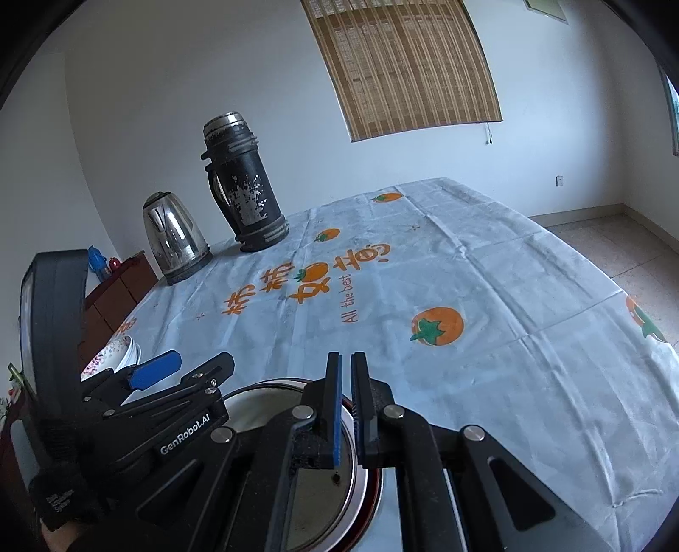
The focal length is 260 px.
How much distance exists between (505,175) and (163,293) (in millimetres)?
2243

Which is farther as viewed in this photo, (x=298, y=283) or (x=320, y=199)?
(x=320, y=199)

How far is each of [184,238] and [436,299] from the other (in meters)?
0.634

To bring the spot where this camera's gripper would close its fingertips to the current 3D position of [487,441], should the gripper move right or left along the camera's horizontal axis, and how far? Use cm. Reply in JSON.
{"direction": "right", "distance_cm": 4.3}

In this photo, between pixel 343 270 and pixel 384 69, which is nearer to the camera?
pixel 343 270

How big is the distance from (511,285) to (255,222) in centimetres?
50.9

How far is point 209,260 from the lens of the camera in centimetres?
65.9

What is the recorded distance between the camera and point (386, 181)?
1723mm

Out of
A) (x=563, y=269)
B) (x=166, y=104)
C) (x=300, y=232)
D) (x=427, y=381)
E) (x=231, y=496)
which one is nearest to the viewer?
(x=231, y=496)

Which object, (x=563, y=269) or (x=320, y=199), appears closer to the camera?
(x=563, y=269)

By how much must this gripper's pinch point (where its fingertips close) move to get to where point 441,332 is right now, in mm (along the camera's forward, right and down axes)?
(106, 94, 2)

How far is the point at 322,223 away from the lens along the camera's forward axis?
599mm

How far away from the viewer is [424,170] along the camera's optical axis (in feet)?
5.442

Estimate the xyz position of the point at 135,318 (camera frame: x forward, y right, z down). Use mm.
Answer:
(508, -527, 67)

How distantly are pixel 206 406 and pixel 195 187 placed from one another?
211.9cm

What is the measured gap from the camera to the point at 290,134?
1.531 meters

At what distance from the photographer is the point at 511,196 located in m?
1.699

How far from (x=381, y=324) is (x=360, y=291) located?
73 millimetres

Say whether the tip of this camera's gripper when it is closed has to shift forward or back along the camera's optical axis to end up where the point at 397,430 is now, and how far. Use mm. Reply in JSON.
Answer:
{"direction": "back", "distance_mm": 56}

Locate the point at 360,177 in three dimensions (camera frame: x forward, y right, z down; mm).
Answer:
(1707, 129, -807)

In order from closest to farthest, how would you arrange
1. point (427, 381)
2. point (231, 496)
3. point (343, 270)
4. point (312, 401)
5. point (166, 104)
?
point (231, 496)
point (312, 401)
point (427, 381)
point (343, 270)
point (166, 104)

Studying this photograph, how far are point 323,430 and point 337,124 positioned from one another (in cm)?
184.8

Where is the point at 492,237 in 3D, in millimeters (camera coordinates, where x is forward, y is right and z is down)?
(344, 229, -82)

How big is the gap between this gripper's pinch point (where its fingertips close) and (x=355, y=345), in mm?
128

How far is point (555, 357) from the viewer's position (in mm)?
164

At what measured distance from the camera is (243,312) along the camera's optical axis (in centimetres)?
36.9

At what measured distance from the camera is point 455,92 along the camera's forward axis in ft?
4.307
